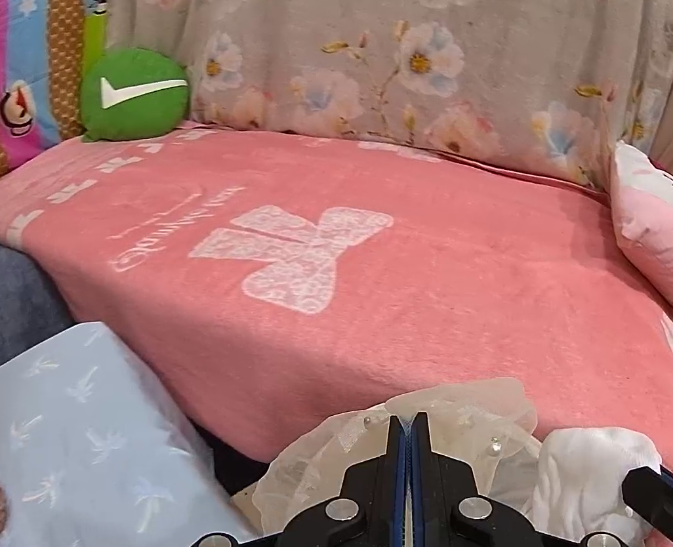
If I'm looking through this camera, how far away is the spot at (269, 77)? Reply in plain English.
98.4 cm from the camera.
Given the spot at (116, 86) and the spot at (555, 130), return the one closer to the camera. Reply in plain English.
Looks like the spot at (555, 130).
please estimate depth for the spot at (380, 223)
Reply in plain English.
The camera is 61.6 cm from the spot at (380, 223).
How far is the spot at (555, 130) away from the spot at (116, 86)? Reply in plain English.
I'd say 116.1 cm.
